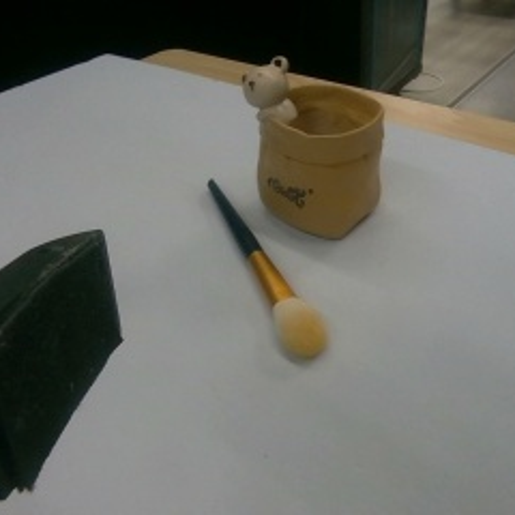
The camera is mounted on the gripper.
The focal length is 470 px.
required jaw opening for the cup = 8 cm
line length the cup seen at (322,177) to the brush seen at (265,271) = 7 cm
